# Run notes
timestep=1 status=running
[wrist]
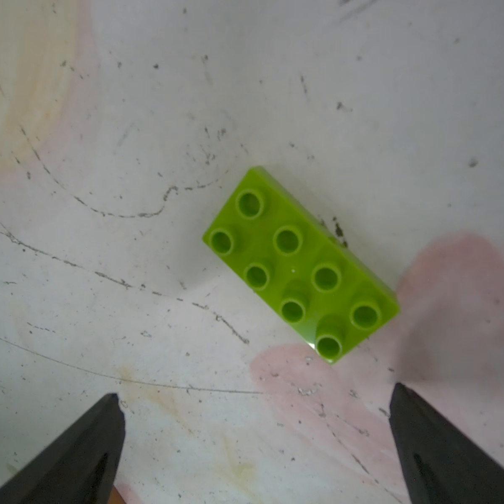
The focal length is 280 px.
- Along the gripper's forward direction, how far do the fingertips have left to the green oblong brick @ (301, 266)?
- 17mm
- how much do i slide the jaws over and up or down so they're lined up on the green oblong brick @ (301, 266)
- right by 14mm and up by 42mm
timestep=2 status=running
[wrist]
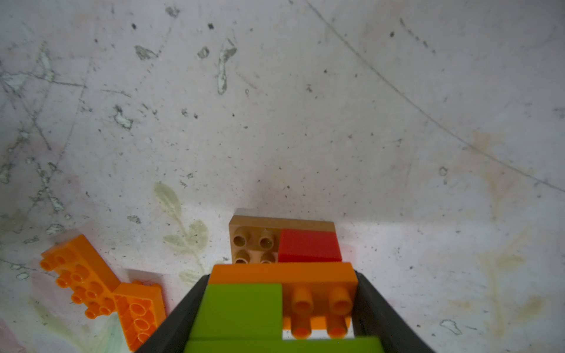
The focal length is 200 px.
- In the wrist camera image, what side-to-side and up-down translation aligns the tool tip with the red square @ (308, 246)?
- right by 15mm and up by 8mm
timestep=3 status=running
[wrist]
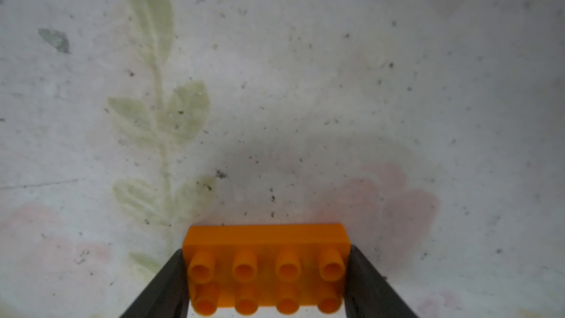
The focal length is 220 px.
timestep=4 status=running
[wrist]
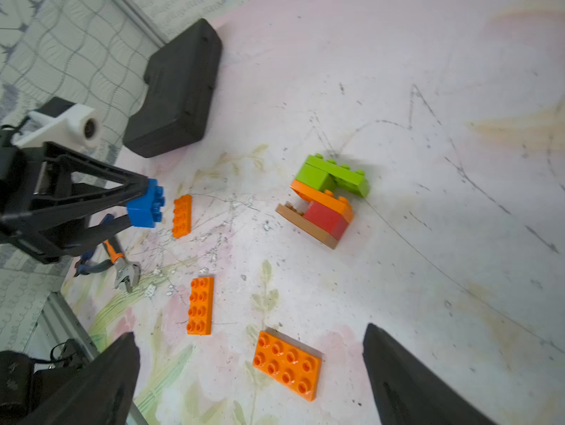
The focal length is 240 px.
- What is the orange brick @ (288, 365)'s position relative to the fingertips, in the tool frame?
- right by 35mm, down by 132mm and forward by 75mm
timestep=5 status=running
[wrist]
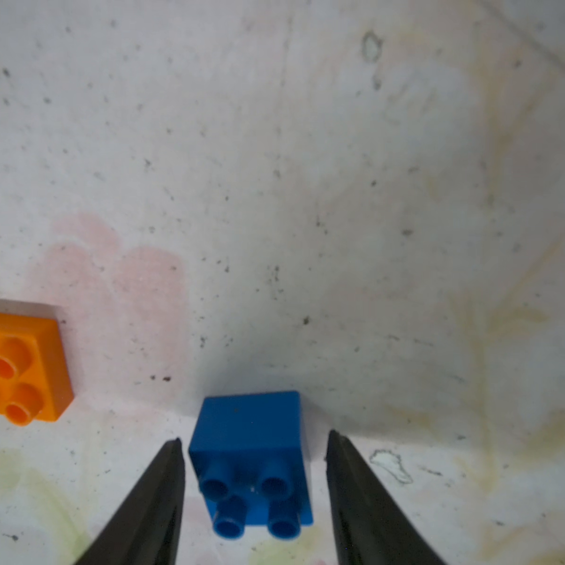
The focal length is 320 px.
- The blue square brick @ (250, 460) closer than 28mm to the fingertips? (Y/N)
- Y
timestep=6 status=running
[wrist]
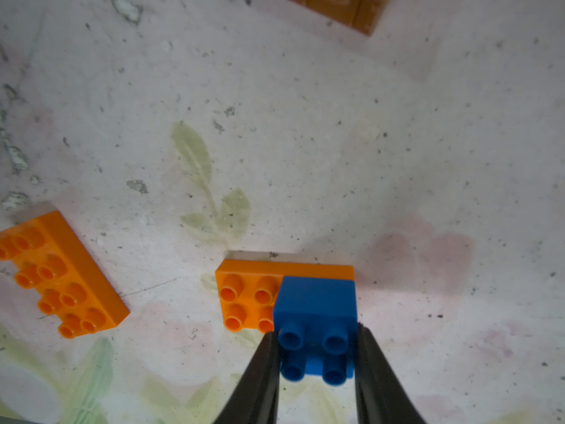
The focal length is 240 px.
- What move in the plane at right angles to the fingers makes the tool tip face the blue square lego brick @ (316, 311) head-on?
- right by 0mm and up by 18mm
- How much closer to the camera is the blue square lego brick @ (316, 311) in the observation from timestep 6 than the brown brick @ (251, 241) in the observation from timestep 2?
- 34mm
